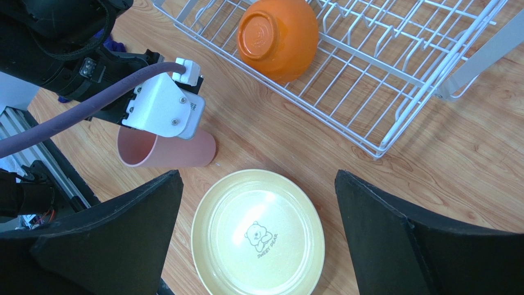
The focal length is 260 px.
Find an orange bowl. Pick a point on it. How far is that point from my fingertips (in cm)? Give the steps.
Where the fingertips would meet: at (257, 177), depth ~ 14.9 cm
Orange bowl: at (280, 37), depth ~ 31.2 cm
Forward = object depth - fingertip depth = 31.2 - 14.9 = 16.3 cm
Right of the fingertips ~ 2.6 cm
Down from the fingertips ~ -14.7 cm
Total distance = sqrt(forward**2 + right**2 + down**2) = sqrt(16.3**2 + 2.6**2 + (-14.7)**2) = 22.1 cm
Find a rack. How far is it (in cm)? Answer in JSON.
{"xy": [369, 80], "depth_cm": 38.4}
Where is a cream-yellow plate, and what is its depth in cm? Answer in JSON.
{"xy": [258, 233], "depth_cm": 38.9}
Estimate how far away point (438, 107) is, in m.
0.350
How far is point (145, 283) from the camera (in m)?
0.104
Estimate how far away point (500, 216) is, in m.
0.309
